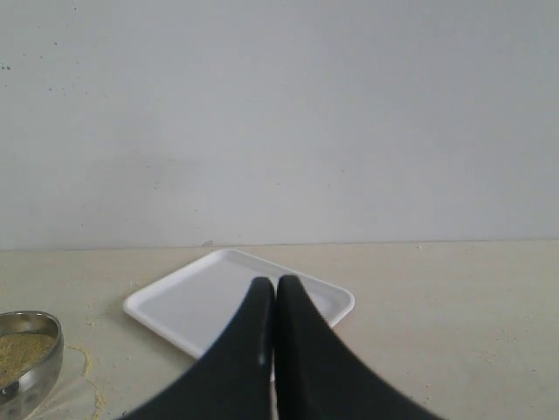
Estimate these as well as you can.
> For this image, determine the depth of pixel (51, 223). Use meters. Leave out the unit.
0.755
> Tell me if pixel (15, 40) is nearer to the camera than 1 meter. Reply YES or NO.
YES
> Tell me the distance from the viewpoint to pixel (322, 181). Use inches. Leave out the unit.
26.4
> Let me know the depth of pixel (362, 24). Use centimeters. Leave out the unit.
58.4
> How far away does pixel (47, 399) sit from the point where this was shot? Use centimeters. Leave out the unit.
43.1
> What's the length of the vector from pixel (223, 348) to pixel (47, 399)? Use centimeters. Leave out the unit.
44.9
